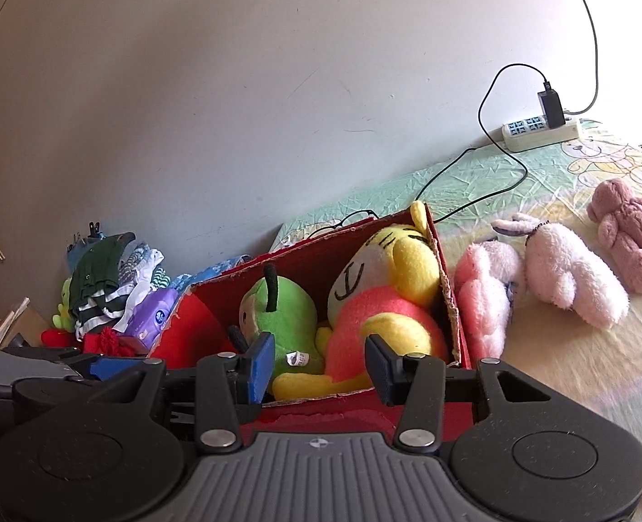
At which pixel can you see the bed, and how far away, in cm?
[592,370], 20.7 cm

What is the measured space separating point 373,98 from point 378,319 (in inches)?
22.74

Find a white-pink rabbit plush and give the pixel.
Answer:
(565, 270)

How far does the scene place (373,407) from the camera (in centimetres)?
17.5

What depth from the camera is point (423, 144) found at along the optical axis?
66.3 centimetres

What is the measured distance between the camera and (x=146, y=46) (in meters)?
0.592

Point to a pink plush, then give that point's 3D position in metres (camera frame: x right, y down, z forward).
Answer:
(485, 293), at (0.133, 0.026, 0.251)

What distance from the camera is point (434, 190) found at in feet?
1.932

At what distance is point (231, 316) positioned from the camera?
0.415 m

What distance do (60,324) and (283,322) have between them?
963 mm

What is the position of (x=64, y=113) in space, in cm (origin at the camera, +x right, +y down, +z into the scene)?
(-74.1, -42.1, 70.0)

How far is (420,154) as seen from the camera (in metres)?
0.677

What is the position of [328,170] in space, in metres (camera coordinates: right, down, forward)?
(0.016, -0.198, 0.729)

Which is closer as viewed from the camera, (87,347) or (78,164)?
(87,347)

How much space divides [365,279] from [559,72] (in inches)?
26.84

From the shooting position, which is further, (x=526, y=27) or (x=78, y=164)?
(x=78, y=164)

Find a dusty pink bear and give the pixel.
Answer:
(633, 229)

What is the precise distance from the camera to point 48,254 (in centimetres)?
103.6

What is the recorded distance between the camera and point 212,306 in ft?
1.349

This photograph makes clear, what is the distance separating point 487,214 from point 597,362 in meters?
0.291

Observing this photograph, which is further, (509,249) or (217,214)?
(217,214)
